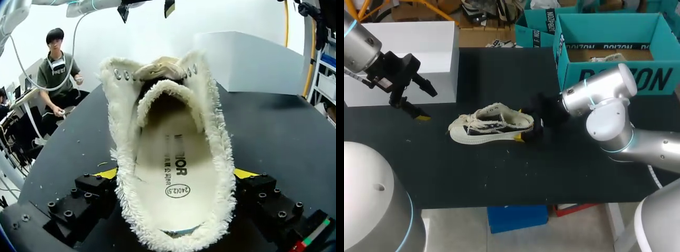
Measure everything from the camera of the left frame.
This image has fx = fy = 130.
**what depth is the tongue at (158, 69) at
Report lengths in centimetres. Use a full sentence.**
Looking through the camera, the tongue at (158, 69) is about 15.2 cm away.

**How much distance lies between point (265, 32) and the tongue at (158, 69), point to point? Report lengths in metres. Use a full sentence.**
Taking depth into account, point (265, 32) and the tongue at (158, 69) are 1.767 m apart.

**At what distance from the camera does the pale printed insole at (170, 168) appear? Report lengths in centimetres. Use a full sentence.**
The pale printed insole at (170, 168) has a depth from the camera of 9.6 cm.

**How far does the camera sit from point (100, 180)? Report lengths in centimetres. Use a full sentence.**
Relative to the camera, point (100, 180) sits at a depth of 7.3 cm.

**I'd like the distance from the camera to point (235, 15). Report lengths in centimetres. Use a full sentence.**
Along the camera's viewing axis, point (235, 15) is 93.0 cm out.

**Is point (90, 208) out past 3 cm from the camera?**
yes

